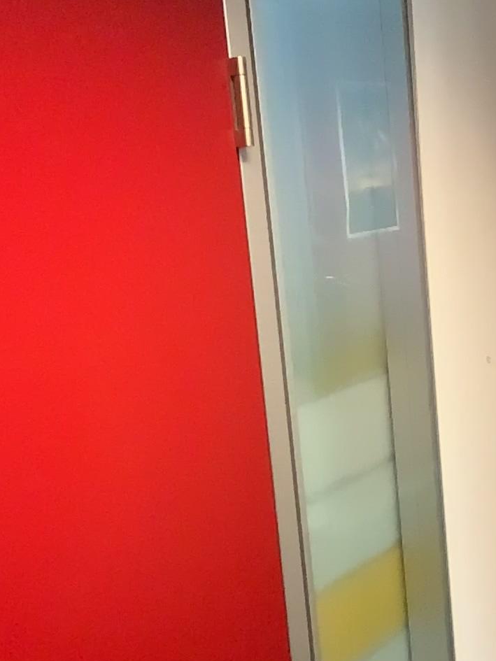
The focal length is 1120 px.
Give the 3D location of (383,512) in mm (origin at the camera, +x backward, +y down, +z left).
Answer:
(-2116, 350, -259)

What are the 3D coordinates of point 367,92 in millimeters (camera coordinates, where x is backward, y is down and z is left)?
(-2085, -439, -222)

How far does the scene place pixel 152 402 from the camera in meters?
1.47

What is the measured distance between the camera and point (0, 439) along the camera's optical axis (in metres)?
1.28

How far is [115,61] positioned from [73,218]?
21 cm

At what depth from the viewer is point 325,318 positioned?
6.70 feet

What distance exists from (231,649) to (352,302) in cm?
75

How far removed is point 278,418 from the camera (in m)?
1.70

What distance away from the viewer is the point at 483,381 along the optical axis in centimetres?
223

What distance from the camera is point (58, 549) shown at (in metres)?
1.34

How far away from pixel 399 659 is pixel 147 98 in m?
1.24

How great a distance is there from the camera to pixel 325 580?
1.99 metres

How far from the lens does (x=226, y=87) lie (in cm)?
158

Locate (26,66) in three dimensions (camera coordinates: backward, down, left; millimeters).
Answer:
(-1310, -297, 248)

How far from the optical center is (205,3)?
1552mm
